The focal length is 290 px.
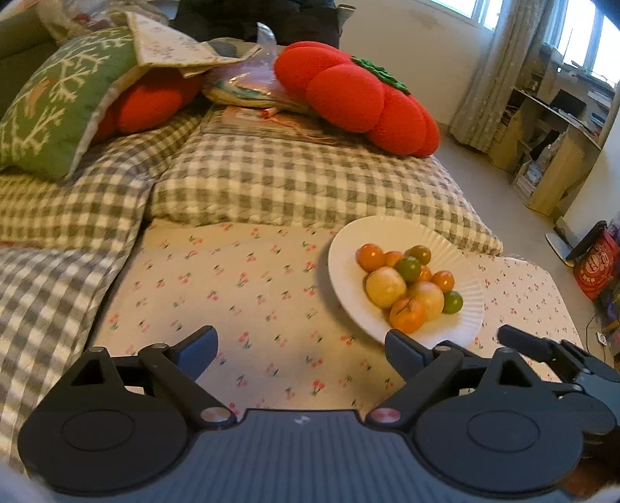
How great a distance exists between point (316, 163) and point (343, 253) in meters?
0.16

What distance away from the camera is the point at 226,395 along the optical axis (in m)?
0.25

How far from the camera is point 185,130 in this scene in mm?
502

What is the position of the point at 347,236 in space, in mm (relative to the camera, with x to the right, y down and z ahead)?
(57, -36, 358)

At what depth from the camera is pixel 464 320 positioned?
0.999ft

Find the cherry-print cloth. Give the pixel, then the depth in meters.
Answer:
(240, 294), 0.327 meters

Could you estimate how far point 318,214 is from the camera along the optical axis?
399 mm

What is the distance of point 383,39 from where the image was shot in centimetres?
159.5

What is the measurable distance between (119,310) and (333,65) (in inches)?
19.16

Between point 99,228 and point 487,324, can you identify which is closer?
point 99,228

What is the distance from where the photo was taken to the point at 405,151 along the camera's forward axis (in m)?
0.47

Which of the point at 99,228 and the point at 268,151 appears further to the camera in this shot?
the point at 268,151

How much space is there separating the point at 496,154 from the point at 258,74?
2178 mm

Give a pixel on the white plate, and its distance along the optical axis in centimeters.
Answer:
(345, 271), 32.8 centimeters

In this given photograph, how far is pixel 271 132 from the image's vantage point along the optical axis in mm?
463

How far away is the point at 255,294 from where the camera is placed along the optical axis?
331 millimetres

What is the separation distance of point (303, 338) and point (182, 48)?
52.2 cm

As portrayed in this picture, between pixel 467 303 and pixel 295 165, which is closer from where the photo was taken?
pixel 467 303

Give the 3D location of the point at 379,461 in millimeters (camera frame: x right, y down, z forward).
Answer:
(15, 38, 46)
